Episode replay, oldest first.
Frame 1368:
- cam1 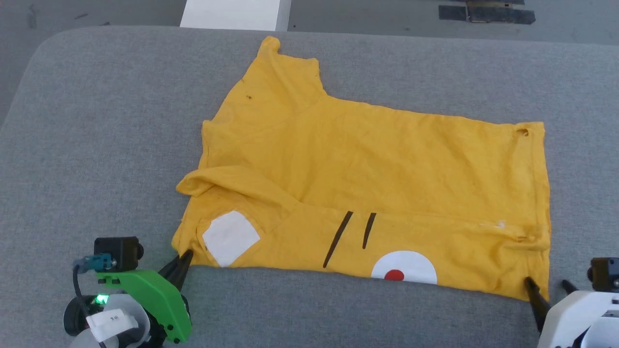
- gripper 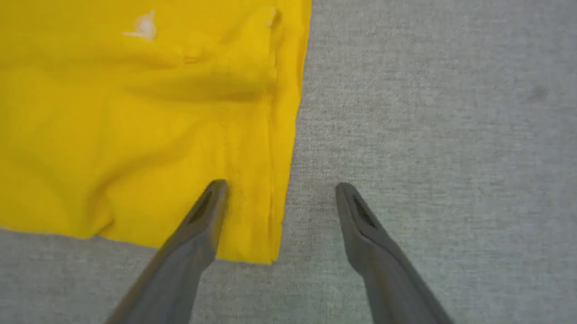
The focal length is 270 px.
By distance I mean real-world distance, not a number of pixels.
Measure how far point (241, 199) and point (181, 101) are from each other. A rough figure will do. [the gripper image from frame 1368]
Straight line: 0.04 m.
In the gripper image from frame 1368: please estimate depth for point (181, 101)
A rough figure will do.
Somewhere near 0.10 m.
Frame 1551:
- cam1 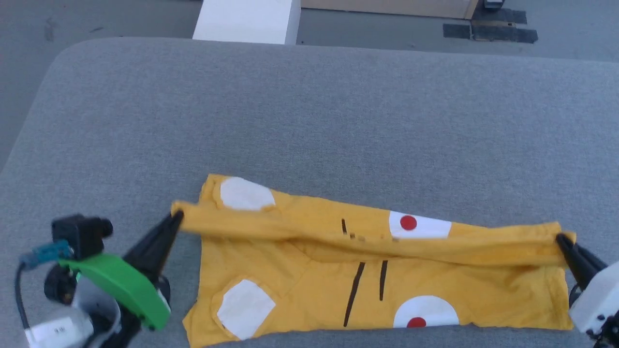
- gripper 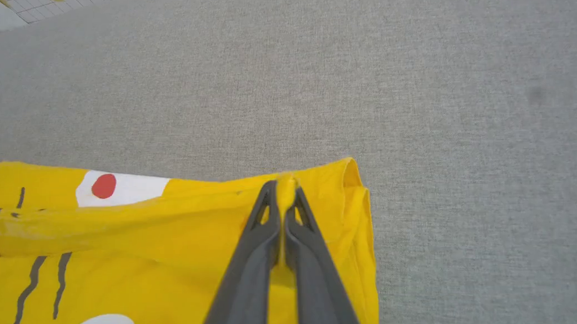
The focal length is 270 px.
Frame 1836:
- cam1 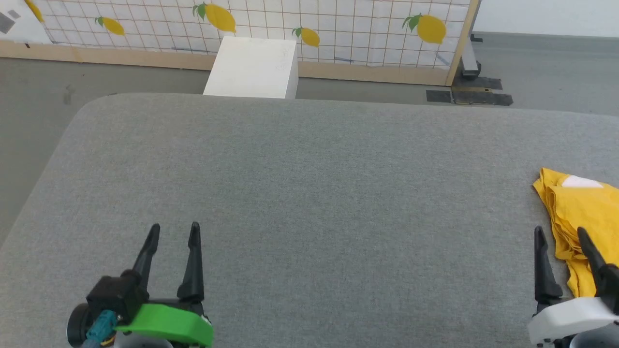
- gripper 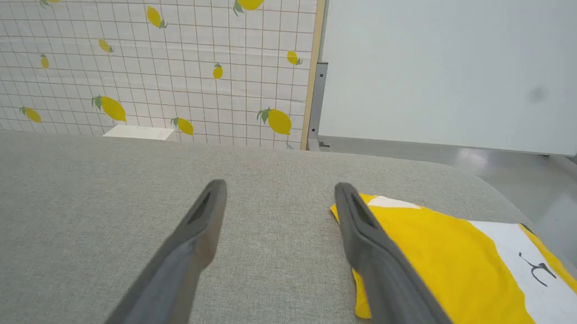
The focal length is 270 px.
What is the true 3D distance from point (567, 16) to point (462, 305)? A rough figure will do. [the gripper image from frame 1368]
Around 0.14 m, point to point.
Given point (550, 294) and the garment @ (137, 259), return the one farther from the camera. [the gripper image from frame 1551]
The garment @ (137, 259) is the farther one.
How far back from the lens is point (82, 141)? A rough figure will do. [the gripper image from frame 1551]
0.24 m, roughly.
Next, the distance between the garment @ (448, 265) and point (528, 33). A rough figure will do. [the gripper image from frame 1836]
About 1.13 m.
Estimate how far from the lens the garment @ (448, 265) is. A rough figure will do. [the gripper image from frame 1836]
Maybe 0.24 m.
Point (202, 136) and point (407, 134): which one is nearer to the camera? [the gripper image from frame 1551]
It looks like point (407, 134) is nearer.
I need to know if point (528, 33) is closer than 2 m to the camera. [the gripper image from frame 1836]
Yes
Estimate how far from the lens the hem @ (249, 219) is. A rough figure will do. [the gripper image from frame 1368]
0.10 m, roughly.
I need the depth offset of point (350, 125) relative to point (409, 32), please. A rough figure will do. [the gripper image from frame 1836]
It's 0.18 m farther away.
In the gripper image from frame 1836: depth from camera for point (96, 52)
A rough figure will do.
About 0.83 m from the camera.
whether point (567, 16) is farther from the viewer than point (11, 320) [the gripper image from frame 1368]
Yes
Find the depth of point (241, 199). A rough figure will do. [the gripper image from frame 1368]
Depth: 0.10 m.
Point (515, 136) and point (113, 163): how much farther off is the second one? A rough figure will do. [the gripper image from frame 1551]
Depth difference is 0.05 m.
